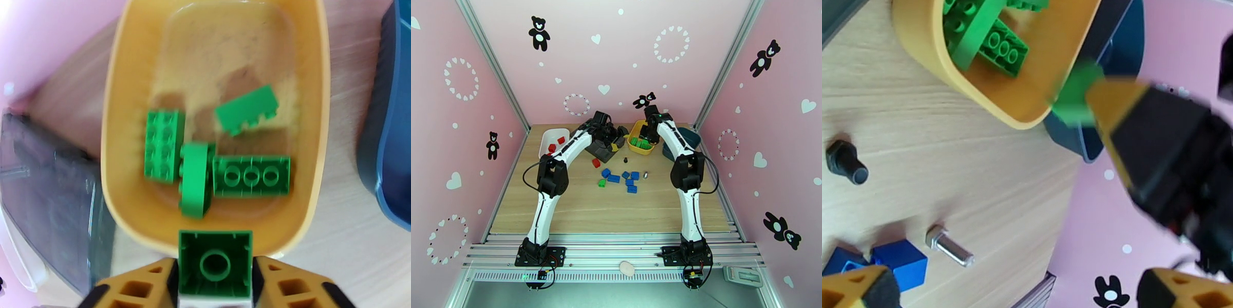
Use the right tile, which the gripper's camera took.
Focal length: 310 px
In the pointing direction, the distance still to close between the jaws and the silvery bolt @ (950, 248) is 5.5 in.
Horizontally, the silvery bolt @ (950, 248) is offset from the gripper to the left.
